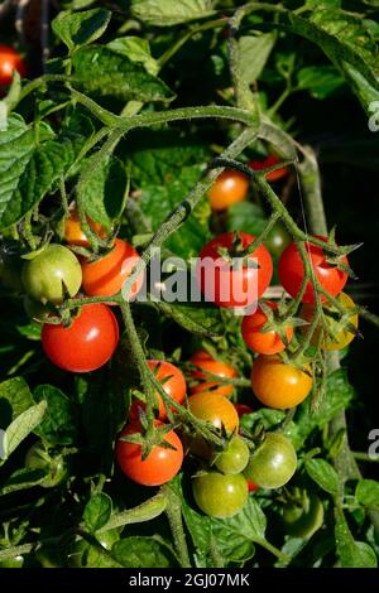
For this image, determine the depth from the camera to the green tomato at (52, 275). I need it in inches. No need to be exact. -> That's 19 inches.
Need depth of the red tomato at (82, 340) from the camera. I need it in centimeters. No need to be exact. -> It's about 49 centimeters away.
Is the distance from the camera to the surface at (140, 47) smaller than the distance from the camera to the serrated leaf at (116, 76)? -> No.
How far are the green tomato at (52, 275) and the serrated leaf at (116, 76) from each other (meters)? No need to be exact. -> They're about 0.09 meters apart.
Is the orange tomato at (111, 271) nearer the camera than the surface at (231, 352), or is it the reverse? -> Going with the orange tomato at (111, 271).
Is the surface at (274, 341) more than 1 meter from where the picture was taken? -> No.
